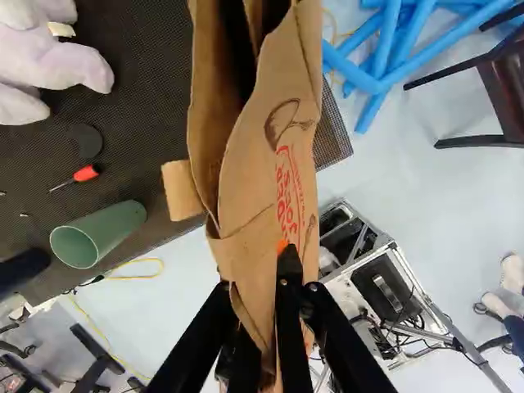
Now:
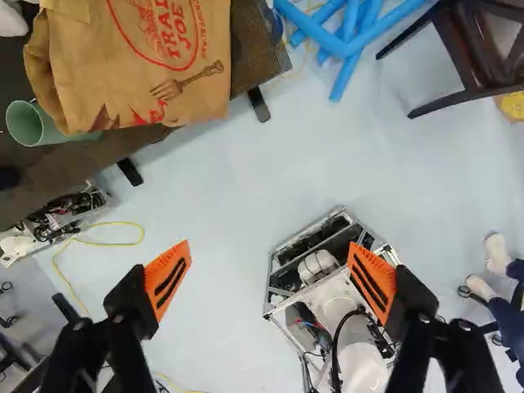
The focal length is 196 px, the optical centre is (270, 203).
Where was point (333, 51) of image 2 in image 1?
[362, 87]
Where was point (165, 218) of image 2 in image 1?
[185, 250]
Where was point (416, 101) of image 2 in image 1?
[443, 130]
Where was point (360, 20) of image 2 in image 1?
[392, 54]
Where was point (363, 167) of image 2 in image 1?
[387, 196]
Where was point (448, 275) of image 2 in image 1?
[463, 291]
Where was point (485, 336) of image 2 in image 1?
[498, 346]
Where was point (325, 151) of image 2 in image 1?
[349, 181]
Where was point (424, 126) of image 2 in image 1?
[450, 155]
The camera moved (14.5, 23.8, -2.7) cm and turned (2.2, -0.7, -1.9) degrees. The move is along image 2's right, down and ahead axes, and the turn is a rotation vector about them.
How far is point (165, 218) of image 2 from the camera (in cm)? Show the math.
In image 1: (185, 250)
Lens distortion: small
Without the rotation = (185, 250) rotated by (-2.2, 0.7, 1.9) degrees = (185, 255)
Parallax in y = 255 − 218 = 37 px
Pixels from centre = 255 − 203 = 52 px
Depth = (focal length × move down − pixels from centre × move ahead) / parallax = (196 × 23.8 − 52 × (-2.7)) / 37 = (4664.8 − (-140.4)) / 37 = 4805.2 / 37 = 129.9 cm
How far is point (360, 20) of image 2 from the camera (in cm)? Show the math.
In image 1: (392, 54)
Lens distortion: too large to triangulate
Depth ≈ 86.4 cm
